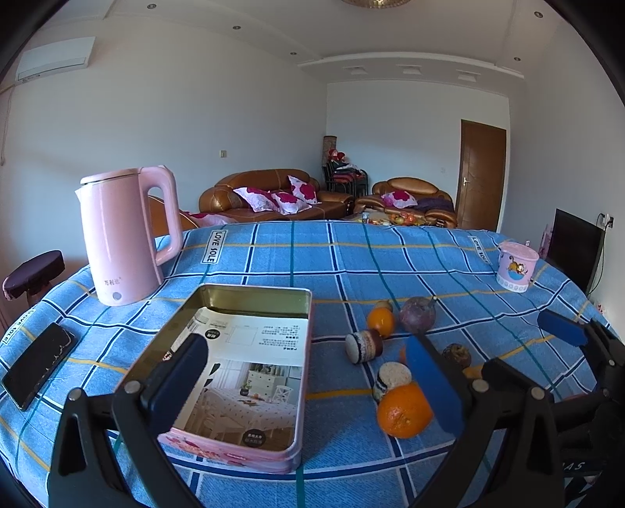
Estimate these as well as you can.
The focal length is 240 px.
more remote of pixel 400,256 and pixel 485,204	pixel 485,204
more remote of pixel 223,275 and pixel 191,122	pixel 191,122
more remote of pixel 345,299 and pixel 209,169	pixel 209,169
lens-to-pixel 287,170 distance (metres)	3.23
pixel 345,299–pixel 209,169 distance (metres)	2.63
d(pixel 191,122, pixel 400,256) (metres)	2.59
